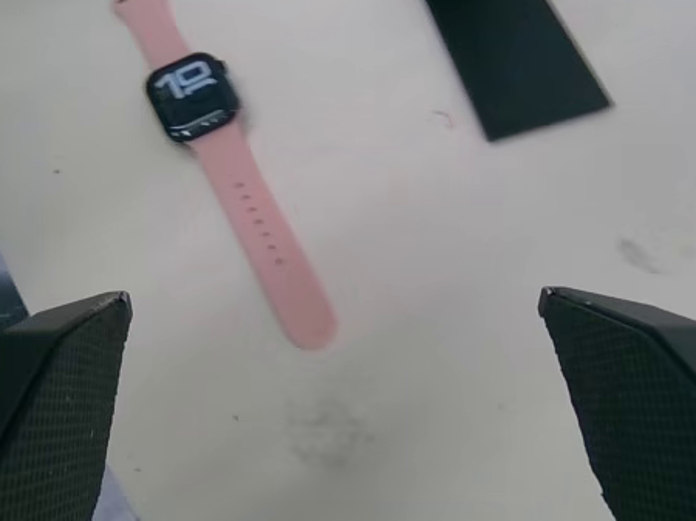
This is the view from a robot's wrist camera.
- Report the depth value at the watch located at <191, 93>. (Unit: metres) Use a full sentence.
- In this image, the depth of the watch located at <191, 93> is roughly 0.265 metres.
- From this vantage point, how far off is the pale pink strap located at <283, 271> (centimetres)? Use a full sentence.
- In this image, the depth of the pale pink strap located at <283, 271> is roughly 24.0 centimetres.
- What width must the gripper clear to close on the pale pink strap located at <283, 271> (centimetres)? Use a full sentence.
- Edge to edge, the pale pink strap located at <283, 271> spans 2.0 centimetres.
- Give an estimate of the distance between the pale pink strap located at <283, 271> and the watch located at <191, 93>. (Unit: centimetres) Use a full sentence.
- Going straight from the pale pink strap located at <283, 271> to the watch located at <191, 93> covers 9.0 centimetres.
